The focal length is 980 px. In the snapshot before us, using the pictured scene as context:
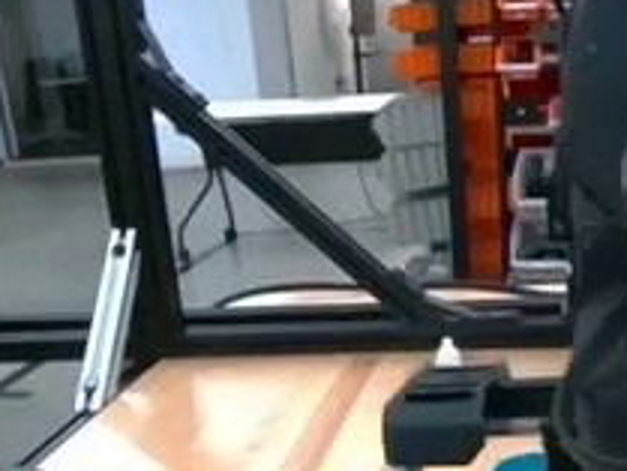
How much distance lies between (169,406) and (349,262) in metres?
0.194

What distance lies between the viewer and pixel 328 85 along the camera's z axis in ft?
16.138

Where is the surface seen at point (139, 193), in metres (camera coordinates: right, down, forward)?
(-0.138, -0.032, 0.842)

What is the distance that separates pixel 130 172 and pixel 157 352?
0.500ft

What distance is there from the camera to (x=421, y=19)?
112.27 inches

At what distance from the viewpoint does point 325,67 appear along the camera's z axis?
4912 mm

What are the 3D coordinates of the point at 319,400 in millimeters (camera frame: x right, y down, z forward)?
(6, 121, 716)

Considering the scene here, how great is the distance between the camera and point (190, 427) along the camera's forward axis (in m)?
0.694

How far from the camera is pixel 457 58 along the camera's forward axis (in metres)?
2.762

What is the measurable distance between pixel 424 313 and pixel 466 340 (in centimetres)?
4.3

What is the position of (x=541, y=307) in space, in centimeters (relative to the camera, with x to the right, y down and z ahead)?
(19.8, 6.2, 82.5)

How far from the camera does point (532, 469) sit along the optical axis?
41.4 cm

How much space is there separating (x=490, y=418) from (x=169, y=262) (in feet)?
1.941

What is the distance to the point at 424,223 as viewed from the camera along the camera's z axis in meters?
3.458

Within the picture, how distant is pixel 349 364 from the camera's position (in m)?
0.795

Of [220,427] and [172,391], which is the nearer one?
[220,427]

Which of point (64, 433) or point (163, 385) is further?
point (163, 385)

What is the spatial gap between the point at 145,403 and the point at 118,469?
11.9 cm

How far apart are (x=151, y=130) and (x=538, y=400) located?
601mm

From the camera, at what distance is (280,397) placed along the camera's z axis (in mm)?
734
